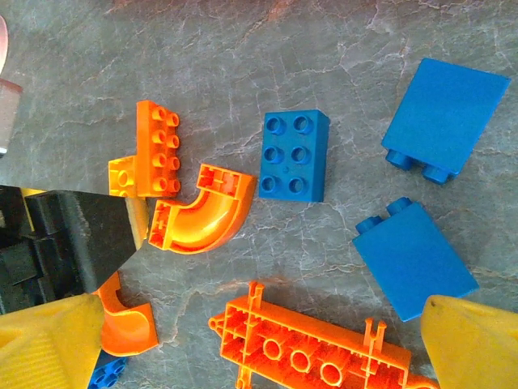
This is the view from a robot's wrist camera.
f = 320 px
If the robot's rightward approach in the camera view was meant to end in line with the curved orange brick at pixel 197,227, which error did it make, overshot or stopped short? Answer: Overshot.
Which side of the curved orange brick at pixel 197,227 is the inner side, facing the orange bar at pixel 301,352, in the image, left or right? Answer: Right.
Which is safer from a crop that removes the bottom part of the photo, the orange bar or the curved orange brick at pixel 197,227? Answer: The curved orange brick.
